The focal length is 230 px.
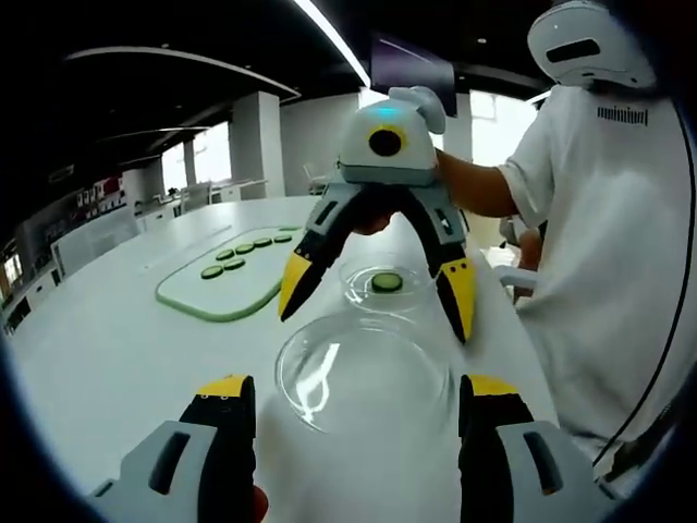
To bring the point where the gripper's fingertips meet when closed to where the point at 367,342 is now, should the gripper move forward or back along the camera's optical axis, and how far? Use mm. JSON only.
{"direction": "forward", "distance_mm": 44}

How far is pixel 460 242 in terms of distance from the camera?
15.7 cm

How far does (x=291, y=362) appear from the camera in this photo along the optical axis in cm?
15.0

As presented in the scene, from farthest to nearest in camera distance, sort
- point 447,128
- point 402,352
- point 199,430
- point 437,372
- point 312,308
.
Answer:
1. point 447,128
2. point 312,308
3. point 402,352
4. point 437,372
5. point 199,430

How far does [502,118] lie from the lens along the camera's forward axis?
10.793 feet

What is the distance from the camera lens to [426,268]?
0.276 m

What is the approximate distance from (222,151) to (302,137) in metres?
1.974

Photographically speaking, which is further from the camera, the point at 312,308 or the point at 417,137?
the point at 312,308

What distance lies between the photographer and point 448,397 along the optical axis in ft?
0.383

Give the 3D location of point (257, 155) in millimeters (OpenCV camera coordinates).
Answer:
(-1845, -2068, 3699)

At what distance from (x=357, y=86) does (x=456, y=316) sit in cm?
530.8

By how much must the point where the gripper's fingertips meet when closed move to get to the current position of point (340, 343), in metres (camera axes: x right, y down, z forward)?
(-0.009, 0.009, 0.043)

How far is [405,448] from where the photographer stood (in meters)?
0.090

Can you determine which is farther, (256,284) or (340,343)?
(256,284)

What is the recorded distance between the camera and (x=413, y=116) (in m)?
0.137

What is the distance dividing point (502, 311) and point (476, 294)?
0.118 ft

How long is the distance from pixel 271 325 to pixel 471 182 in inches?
11.53

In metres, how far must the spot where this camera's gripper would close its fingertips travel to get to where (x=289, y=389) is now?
0.050

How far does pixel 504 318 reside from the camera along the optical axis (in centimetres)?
17.6

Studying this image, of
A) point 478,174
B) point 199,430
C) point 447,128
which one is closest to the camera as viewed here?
point 199,430

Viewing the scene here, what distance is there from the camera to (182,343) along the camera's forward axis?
0.156m

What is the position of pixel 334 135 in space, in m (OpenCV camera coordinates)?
(-0.450, -2.796, 4.403)

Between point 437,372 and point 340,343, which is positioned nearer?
point 437,372

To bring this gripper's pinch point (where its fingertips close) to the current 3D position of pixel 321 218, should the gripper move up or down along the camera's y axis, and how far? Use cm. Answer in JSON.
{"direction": "up", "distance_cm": 8.8}

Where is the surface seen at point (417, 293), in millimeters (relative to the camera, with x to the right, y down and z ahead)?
(63, 29, 227)

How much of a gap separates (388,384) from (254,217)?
613mm

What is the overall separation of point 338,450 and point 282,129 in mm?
5811
